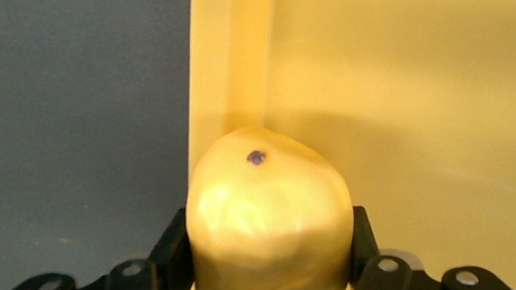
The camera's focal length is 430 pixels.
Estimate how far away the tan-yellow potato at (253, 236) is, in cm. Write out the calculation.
True size ≈ 5.0 cm
Edge pixels: (189, 236), (352, 236)
Size in the image = 352 - 189 = 163 px
Depth = focal length · true size / size in the image = 430 · 5.0 / 163 = 13.2 cm
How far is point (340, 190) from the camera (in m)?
0.14
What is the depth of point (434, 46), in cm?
16.9
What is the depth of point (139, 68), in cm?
18.9
